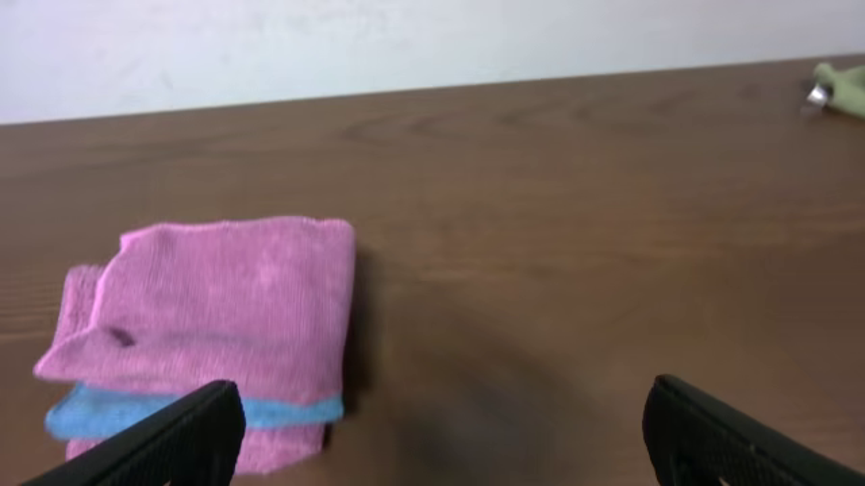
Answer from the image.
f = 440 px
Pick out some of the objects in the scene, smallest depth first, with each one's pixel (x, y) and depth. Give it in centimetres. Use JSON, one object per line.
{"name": "blue towel", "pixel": [85, 412], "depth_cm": 23.4}
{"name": "pink towel", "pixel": [261, 307], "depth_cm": 25.2}
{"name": "pink towel", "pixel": [262, 451], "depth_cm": 26.2}

